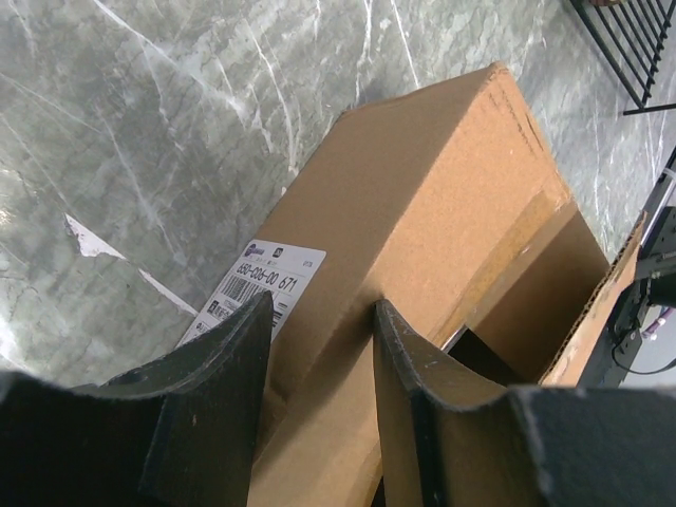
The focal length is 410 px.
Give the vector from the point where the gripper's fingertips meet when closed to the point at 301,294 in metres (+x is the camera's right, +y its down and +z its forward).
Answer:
(-0.007, -0.003, 0.006)

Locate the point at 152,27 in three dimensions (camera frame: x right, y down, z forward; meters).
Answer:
(-0.081, -0.100, 0.180)

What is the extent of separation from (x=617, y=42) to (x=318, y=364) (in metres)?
0.455

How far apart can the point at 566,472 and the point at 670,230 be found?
67.5 cm

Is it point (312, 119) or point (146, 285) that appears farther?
point (312, 119)

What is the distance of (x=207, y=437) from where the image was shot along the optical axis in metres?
0.073

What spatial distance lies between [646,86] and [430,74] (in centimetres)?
32.8

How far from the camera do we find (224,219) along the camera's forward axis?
0.693 feet

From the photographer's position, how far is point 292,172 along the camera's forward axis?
0.750 feet

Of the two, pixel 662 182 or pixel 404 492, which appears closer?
pixel 404 492

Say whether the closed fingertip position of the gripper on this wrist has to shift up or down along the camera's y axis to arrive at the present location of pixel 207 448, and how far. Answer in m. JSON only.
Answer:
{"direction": "down", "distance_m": 0.017}

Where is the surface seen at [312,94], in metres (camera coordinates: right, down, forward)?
(-0.014, -0.089, 0.228)

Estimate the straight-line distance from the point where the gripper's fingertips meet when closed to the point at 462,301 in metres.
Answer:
0.064

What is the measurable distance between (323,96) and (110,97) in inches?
4.28

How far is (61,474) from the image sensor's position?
0.041m

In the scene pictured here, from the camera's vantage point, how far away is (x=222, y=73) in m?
0.200

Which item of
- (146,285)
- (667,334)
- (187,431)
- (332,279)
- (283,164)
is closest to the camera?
(187,431)

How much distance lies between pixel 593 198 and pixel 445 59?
0.839 feet

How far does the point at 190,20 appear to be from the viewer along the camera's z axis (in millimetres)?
188

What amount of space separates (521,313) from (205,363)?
0.169 metres

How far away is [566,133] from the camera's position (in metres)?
0.382

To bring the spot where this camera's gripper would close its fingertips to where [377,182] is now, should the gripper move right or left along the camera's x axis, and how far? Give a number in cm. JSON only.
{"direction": "right", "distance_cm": 2.2}

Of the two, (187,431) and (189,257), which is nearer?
(187,431)

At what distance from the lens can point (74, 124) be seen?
169mm

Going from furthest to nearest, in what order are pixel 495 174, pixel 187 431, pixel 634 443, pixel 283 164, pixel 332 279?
pixel 283 164, pixel 495 174, pixel 332 279, pixel 187 431, pixel 634 443

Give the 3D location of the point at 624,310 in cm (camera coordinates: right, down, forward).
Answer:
(35.2, 6.6, 50.0)

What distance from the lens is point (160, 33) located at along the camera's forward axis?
0.596 feet
